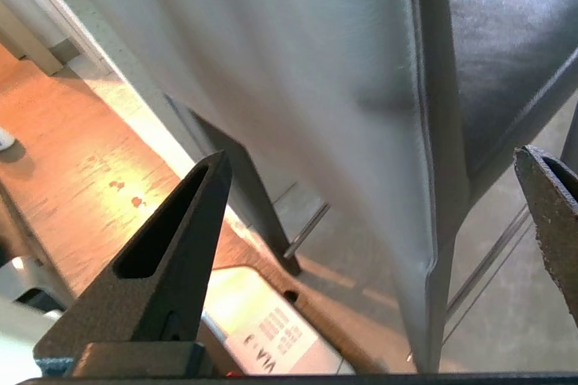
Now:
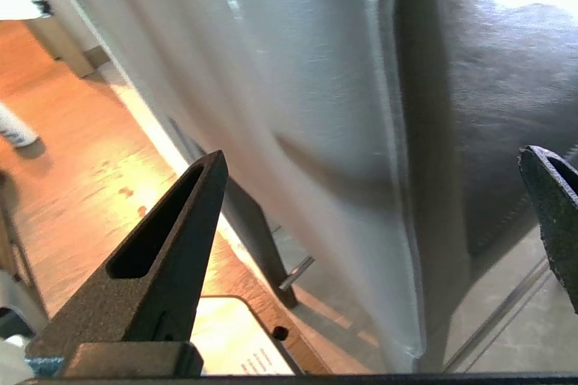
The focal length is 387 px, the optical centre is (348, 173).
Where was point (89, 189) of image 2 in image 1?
[78, 185]
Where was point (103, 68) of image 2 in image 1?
[73, 63]
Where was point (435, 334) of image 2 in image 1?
[444, 251]
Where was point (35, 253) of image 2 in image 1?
hidden
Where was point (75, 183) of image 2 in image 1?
[63, 182]
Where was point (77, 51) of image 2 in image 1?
[43, 48]
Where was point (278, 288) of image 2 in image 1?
[282, 257]
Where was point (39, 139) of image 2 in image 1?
[17, 141]
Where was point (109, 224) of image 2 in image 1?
[104, 217]
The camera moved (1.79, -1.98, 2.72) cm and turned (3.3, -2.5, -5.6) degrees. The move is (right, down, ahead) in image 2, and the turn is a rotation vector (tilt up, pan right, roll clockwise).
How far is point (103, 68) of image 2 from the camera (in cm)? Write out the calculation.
Same point in image 1: (73, 63)
Lens distortion: small
Without the rotation = (73, 63) rotated by (-3.3, 2.5, 5.6) degrees = (112, 65)
Disparity in x = 112 − 103 = 9 px, too small to triangulate
Depth by eye ≈ 158.5 cm
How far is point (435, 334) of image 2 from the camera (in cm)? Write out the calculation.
Same point in image 1: (444, 251)
Lens distortion: small
Without the rotation = (444, 251) rotated by (-3.3, 2.5, 5.6) degrees = (454, 286)
Disparity in y = 286 − 334 = -48 px
Pixels from centre = 286 − 173 = 113 px
Depth = (focal length × move down − pixels from centre × move ahead) ÷ disparity = (387 × (-1.98) − 113 × 2.72) ÷ (-48) = (-766.26 − 307.36) ÷ (-48) = -1073.62 ÷ (-48) = 22.4 cm
